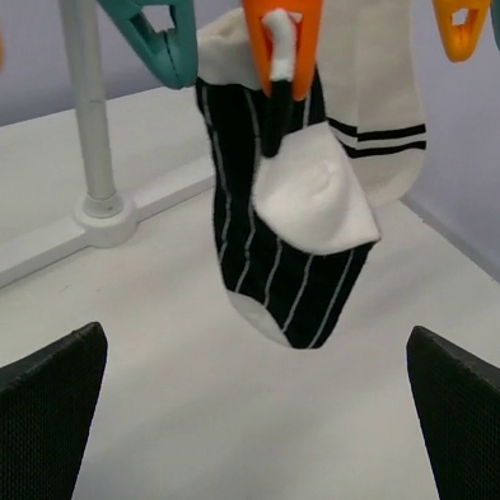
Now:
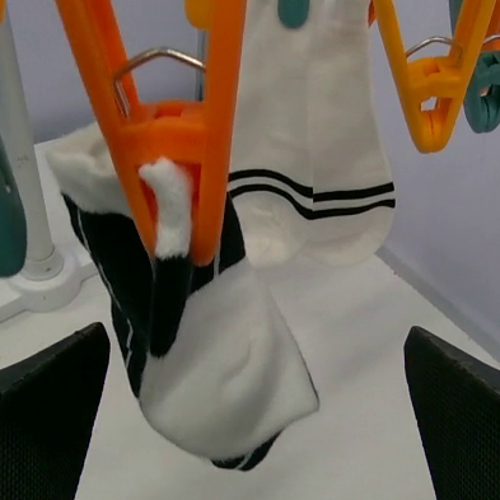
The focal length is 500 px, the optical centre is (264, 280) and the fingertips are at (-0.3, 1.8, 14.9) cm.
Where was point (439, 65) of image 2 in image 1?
out of view
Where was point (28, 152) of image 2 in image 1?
[100, 100]
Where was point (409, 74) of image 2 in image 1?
out of view
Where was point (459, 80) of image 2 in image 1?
out of view
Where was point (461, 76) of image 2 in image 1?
out of view
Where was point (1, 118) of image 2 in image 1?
[79, 66]
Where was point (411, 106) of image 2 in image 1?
[444, 19]
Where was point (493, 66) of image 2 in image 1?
out of view
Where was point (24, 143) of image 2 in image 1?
[97, 91]
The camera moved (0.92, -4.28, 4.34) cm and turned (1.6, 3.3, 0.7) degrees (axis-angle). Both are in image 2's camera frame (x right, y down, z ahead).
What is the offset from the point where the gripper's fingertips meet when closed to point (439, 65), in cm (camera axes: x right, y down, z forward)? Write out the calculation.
Same point in image 1: out of view, so can't triangulate
Estimated depth ≈ 14.8 cm
Right of the camera = (x - centre x) * depth / focal length = (439 - 264) * 14.8 / 500 = 5.2 cm
Down from the camera = (y - centre y) * depth / focal length = (65 - 280) * 14.8 / 500 = -6.4 cm
Offset = (right, down, depth) - fingertips = (5.2, -6.4, 14.8) - (-0.3, 1.8, 14.9) = (5.5, -8.2, -0.1) cm
Would closing now pinch that exact spot? no
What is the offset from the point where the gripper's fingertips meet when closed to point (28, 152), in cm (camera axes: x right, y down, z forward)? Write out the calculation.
Same point in image 1: (100, 100)
Lens distortion: small
With the camera's turn undone = (100, 100) rotated by (-1.6, -3.3, -0.7) degrees = (67, 114)
Disparity in x = 67 - 28 = 39 px
Pixels from centre = 67 - 264 = -197 px
Depth = (focal length * move right - pixels from centre * move ahead) / disparity = (500 * 0.92 - (-197) * 4.34) / 39 = (460 - (-854.98)) / 39 = 1314.98 / 39 = 33.7 cm
Right of the camera ≈ -16.1 cm
Down from the camera ≈ -8.8 cm
Offset = (right, down, depth) - fingertips = (-16.1, -8.8, 33.7) - (-0.3, 1.8, 14.9) = (-15.8, -10.6, 18.8) cm
Would closing now pinch that exact spot? no
